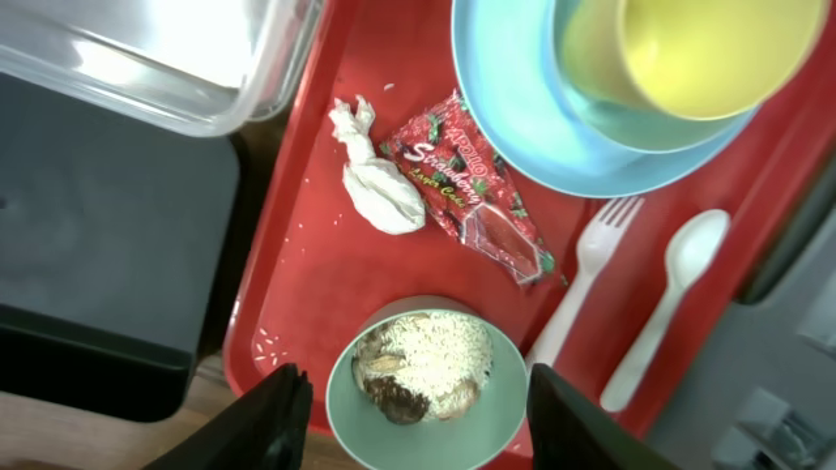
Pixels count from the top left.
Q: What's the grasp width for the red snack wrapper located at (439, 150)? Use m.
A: Around 0.051 metres, I'd say.
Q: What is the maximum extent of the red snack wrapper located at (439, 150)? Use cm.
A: 12.5 centimetres or so.
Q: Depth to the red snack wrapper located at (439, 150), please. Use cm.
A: Roughly 25.1 centimetres from the viewpoint.
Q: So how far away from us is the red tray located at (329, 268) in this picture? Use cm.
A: Close to 27.0 centimetres.
